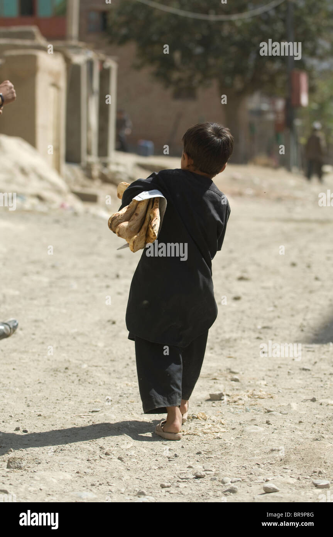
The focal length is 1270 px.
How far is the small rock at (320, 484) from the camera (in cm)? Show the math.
Edge pixels: (312, 483), (330, 485)
Actual size ≈ 6.7 cm
Size in pixels = √((330 - 312)² + (485 - 483)²) = 18 px
Distance from the camera = focal length × actual size / size in pixels = 1270 × 6.7 / 18 = 472.7 cm
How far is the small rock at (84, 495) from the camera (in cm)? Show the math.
Edge pixels: (73, 496), (96, 496)
Actual size ≈ 8.5 cm
Size in pixels = 96 - 73 = 23 px
Distance from the camera = focal length × actual size / size in pixels = 1270 × 8.5 / 23 = 469.3 cm
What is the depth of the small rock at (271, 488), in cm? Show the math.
Edge pixels: (263, 490), (278, 488)
Actual size ≈ 5.7 cm
Size in pixels = √((278 - 263)² + (490 - 488)²) = 15 px
Distance from the camera = focal length × actual size / size in pixels = 1270 × 5.7 / 15 = 482.6 cm
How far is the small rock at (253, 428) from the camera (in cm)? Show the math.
Edge pixels: (243, 429), (264, 428)
Actual size ≈ 9.6 cm
Size in pixels = √((264 - 243)² + (429 - 428)²) = 21 px
Distance from the camera = focal length × actual size / size in pixels = 1270 × 9.6 / 21 = 580.6 cm
